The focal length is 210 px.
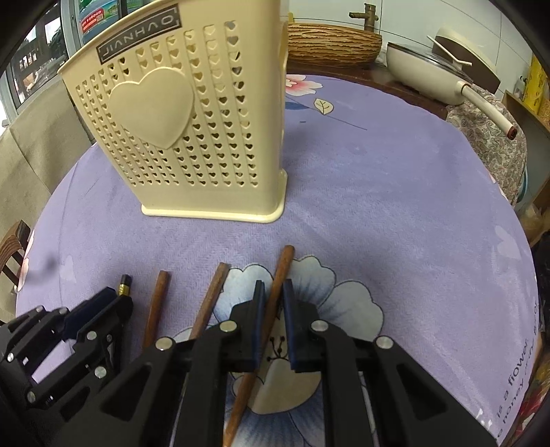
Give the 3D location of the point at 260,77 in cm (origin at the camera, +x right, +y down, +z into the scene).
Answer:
(-0.6, -6.4, 7.0)

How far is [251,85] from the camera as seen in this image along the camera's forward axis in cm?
7.3

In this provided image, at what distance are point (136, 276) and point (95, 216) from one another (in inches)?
4.51

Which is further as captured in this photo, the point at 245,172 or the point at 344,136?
the point at 344,136

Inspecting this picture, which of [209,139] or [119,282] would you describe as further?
[119,282]

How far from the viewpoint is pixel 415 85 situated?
35.7cm

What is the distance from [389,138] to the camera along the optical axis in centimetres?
21.3

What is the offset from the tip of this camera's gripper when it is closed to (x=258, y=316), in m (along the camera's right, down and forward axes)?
(-0.008, 0.000, -0.041)

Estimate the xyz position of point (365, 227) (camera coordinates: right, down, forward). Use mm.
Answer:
(67, -4, 147)

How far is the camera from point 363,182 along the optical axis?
0.172 m

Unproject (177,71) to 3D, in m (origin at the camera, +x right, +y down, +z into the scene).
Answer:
(-0.043, -0.071, 0.064)

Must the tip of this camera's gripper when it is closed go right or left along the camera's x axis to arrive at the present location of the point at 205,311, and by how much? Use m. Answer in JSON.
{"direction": "left", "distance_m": 0.044}

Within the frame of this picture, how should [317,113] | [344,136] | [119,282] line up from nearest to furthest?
[119,282]
[344,136]
[317,113]

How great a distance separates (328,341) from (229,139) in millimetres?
103

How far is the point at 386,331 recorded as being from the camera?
0.104 metres

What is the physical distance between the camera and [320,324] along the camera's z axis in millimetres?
77

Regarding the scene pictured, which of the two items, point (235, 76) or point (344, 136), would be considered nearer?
point (235, 76)

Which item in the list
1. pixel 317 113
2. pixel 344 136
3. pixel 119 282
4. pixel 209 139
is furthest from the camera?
pixel 317 113

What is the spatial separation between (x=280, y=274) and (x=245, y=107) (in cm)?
9.6

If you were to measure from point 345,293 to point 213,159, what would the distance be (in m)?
0.112

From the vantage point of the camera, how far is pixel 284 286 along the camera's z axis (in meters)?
0.116

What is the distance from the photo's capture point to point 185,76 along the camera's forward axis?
6.7cm

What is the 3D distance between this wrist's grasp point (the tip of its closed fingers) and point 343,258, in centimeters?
4.9

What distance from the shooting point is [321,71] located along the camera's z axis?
42.4 centimetres

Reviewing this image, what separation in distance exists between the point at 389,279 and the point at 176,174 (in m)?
0.157

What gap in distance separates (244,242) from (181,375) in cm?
10.0

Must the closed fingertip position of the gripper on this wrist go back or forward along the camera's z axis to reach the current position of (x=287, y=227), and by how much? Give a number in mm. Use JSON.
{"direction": "forward", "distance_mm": 23}
